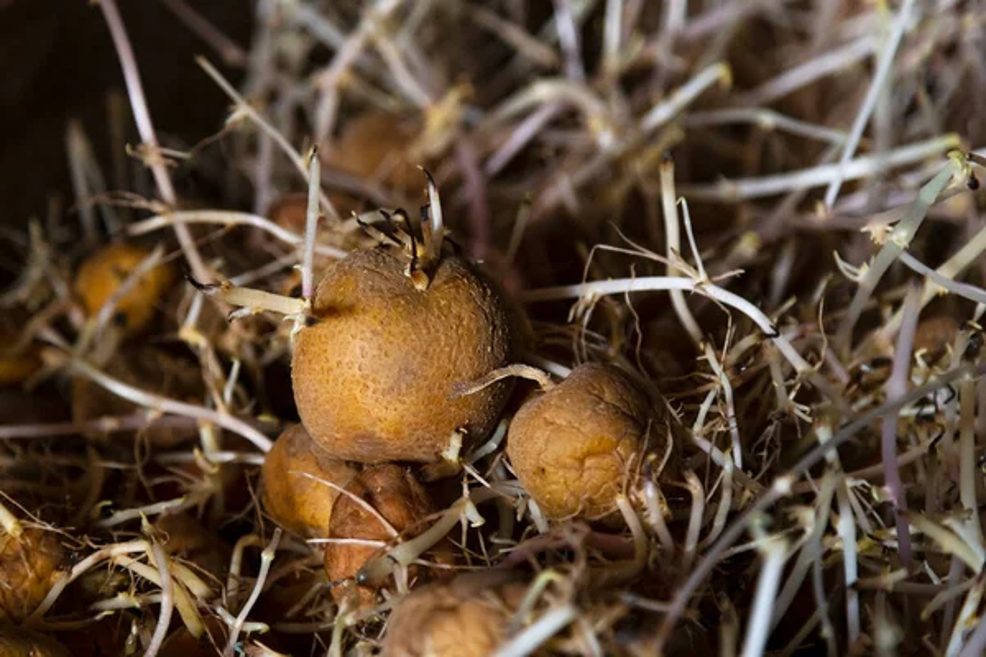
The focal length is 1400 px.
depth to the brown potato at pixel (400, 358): 35.5 centimetres
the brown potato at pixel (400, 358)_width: 6.0 centimetres
